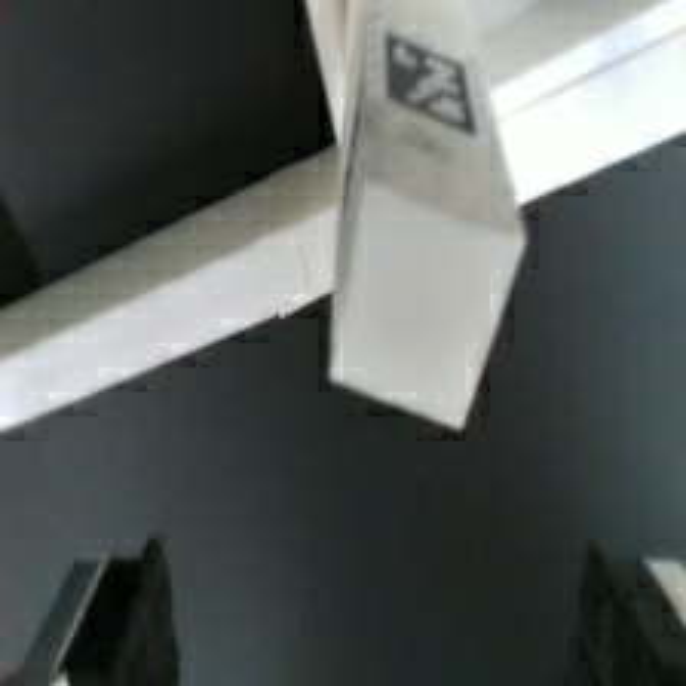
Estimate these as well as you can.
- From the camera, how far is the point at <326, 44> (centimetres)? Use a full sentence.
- The camera sees the point at <326, 44> at a depth of 15.4 cm.
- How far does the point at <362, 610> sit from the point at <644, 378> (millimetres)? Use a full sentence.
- The vector from the point at <644, 378> to the point at <362, 610> has a length of 179 mm.
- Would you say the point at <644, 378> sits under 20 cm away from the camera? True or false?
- False.
